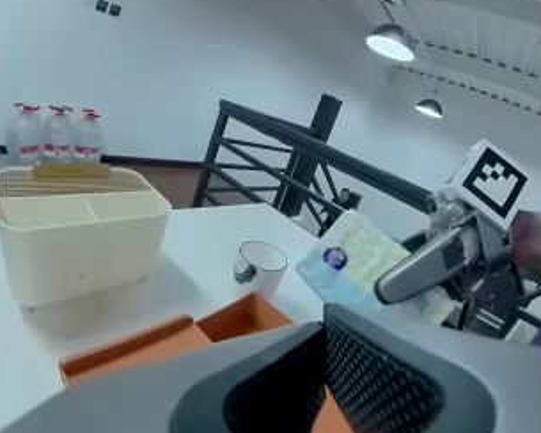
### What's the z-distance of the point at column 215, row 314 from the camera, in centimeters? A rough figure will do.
~37 cm

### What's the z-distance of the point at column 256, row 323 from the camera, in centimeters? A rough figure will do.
~43 cm

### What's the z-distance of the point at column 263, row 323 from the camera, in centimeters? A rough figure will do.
~43 cm

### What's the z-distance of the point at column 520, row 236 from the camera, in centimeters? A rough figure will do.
~21 cm

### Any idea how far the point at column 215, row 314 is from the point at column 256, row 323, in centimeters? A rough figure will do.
~9 cm

